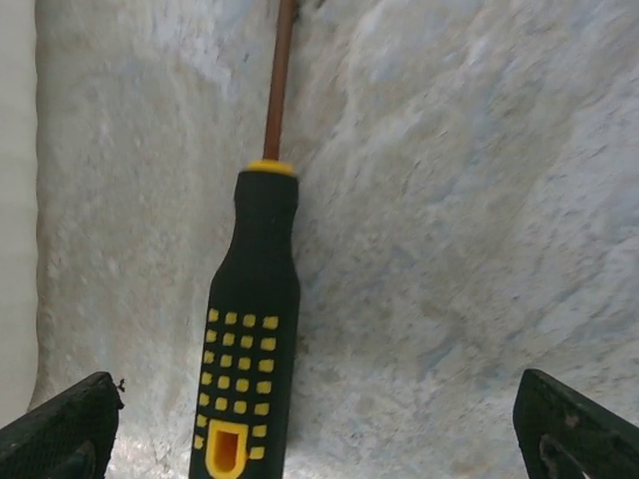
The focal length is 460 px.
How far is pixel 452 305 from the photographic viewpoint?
136 mm

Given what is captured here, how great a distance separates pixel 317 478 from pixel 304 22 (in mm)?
143

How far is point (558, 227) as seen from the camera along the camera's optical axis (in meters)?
0.131

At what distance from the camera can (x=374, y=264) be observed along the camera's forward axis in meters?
0.140

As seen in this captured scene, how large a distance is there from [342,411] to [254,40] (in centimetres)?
12.1

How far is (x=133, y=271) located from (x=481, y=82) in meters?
0.126

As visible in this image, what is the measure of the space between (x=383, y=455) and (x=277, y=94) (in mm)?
115

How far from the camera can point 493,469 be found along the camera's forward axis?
0.133 metres

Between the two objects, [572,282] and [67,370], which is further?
[67,370]

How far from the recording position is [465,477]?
135 mm

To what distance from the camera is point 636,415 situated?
0.416 ft

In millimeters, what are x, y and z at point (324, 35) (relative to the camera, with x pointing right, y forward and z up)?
(1, 143, 65)

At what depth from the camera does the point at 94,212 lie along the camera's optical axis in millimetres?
155

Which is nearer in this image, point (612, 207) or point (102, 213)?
point (612, 207)

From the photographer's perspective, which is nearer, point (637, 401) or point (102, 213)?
point (637, 401)

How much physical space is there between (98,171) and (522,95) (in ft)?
0.455

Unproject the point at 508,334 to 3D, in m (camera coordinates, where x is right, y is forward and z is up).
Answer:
(0.054, 0.133, -0.027)

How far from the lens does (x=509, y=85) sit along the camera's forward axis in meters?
0.133

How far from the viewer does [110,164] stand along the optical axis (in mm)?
154

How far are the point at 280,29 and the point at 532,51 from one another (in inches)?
2.99

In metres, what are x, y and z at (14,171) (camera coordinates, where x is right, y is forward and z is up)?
(-0.098, 0.142, 0.022)
